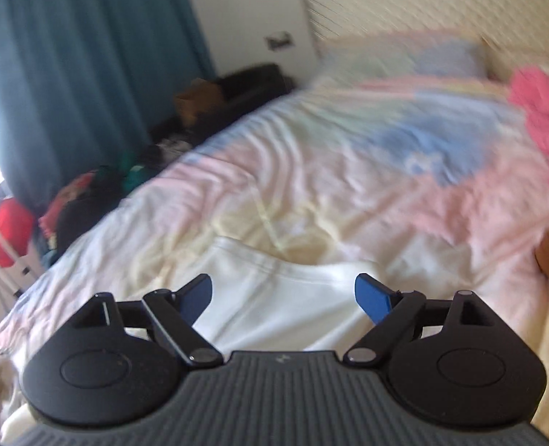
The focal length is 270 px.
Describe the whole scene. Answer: Two black gripper fingers reach in from the bottom over a piece of white fabric lying on a rumpled cover patterned in soft pink, blue and cream. In the blurry background on the left are dark and red items in front of a dark blue-grey panel or curtain. Something bright pink shows at the right edge.
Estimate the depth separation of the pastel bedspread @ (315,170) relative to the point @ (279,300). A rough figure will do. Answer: 19 cm
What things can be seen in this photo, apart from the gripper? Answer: A rumpled pastel patterned cover, a piece of white fabric, a dark blue-grey panel or curtain, and a blurry pile of dark and red items.
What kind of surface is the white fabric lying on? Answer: A soft, pastel patterned cover, apparently on a bed
